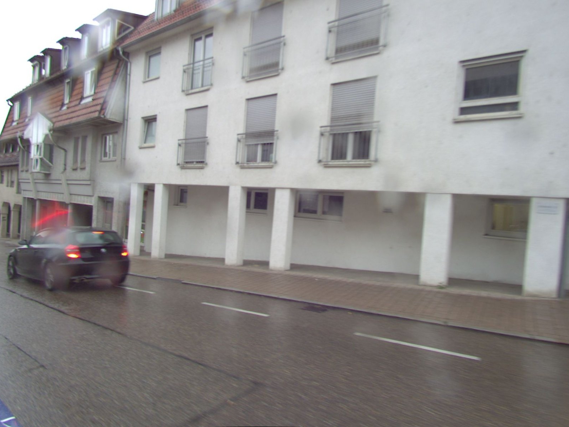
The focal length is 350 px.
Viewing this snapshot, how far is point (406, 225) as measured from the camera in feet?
33.0

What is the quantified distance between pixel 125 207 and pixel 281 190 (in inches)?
332

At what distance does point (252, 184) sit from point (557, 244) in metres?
7.59

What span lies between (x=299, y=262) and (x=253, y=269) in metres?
1.72

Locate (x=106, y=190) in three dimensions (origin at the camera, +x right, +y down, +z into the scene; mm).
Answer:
(-8733, -1070, 16803)

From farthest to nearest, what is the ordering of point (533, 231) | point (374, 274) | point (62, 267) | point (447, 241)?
point (374, 274), point (533, 231), point (447, 241), point (62, 267)

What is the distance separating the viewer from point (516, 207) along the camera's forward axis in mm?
8888

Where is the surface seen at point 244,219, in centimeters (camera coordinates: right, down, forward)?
(-136, 19, 1173)

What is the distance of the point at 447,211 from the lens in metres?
8.01

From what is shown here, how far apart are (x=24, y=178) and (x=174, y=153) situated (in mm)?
17333

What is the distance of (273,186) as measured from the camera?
10.7 m

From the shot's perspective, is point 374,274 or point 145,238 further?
point 145,238

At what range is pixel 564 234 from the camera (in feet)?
22.7

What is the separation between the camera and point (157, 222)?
1421 cm

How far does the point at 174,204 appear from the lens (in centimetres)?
1619

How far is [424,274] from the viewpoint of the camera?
27.1 feet

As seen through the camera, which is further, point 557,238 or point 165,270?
point 165,270

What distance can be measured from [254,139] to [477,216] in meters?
6.58

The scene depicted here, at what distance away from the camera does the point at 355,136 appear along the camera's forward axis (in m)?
9.29

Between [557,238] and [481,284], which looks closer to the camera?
[557,238]

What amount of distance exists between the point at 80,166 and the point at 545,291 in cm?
1952

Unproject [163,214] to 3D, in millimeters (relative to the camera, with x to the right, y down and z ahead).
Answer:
(-4972, 28, 14216)

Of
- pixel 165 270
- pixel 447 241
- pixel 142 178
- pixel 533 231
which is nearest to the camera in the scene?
pixel 447 241
